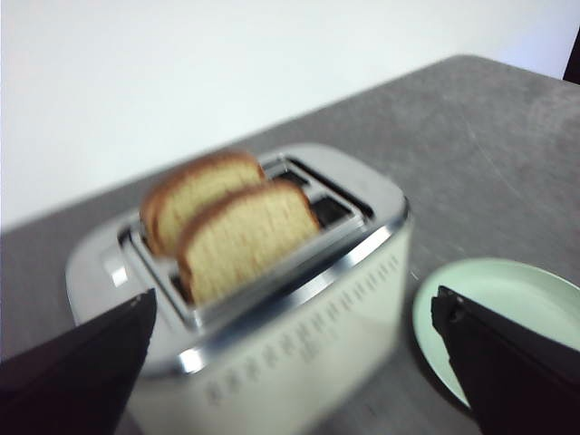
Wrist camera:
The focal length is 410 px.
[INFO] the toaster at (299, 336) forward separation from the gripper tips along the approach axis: 12.2 centimeters
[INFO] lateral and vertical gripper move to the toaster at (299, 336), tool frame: right by 0.2 centimeters, then down by 10.4 centimeters
